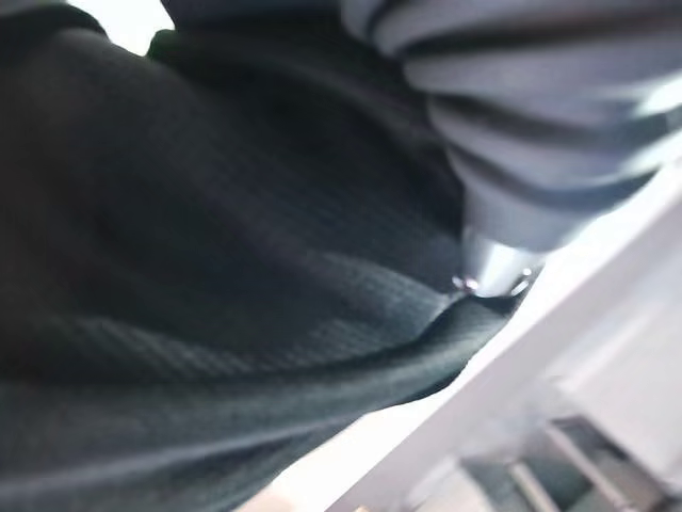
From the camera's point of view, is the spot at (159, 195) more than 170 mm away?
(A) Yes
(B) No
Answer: (B) No
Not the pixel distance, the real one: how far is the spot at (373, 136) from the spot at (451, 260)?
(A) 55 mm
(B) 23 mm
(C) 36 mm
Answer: (C) 36 mm
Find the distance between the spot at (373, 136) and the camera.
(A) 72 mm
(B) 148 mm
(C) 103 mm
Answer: (A) 72 mm
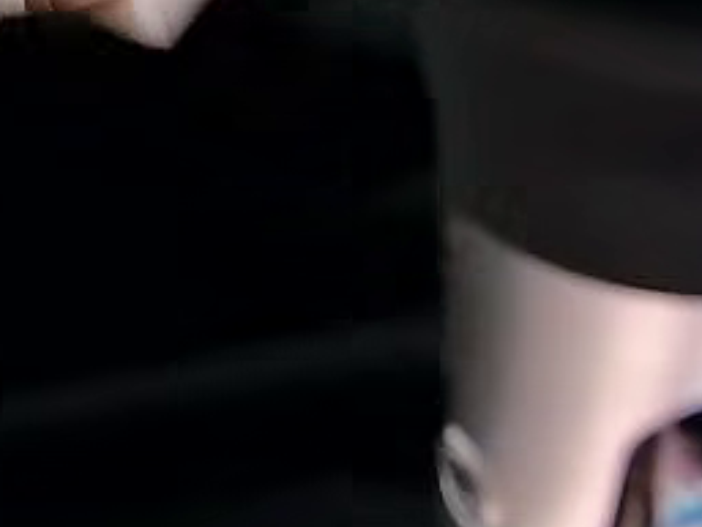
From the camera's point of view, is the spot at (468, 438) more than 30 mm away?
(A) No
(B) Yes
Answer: (B) Yes
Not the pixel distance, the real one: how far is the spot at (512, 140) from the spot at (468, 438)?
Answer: 28 mm.
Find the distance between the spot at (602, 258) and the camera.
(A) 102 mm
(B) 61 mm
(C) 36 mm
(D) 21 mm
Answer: (B) 61 mm
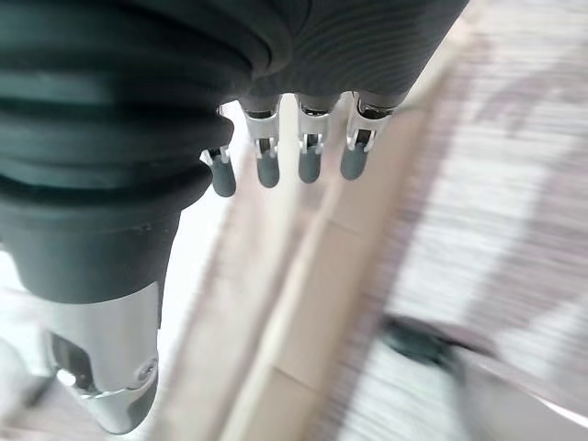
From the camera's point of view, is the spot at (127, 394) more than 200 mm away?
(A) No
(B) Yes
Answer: (A) No
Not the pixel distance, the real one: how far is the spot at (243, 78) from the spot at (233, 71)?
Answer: 5 mm.
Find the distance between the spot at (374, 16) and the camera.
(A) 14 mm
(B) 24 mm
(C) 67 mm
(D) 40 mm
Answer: (C) 67 mm
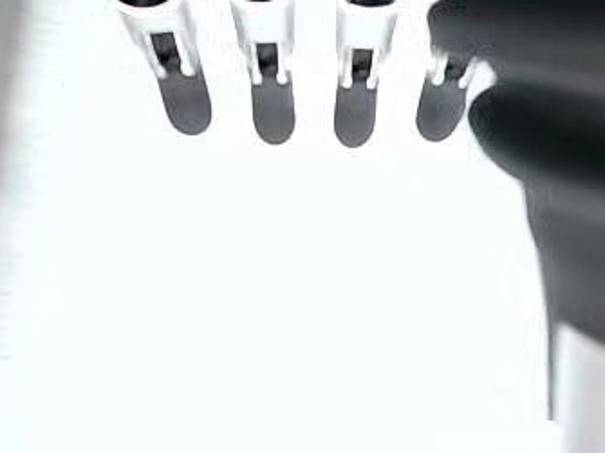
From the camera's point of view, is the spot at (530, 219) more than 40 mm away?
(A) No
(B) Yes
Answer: (B) Yes
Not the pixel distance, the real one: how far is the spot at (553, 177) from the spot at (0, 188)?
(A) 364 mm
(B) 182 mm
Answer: (A) 364 mm
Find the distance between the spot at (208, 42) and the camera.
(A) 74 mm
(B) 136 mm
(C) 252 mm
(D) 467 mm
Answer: (D) 467 mm
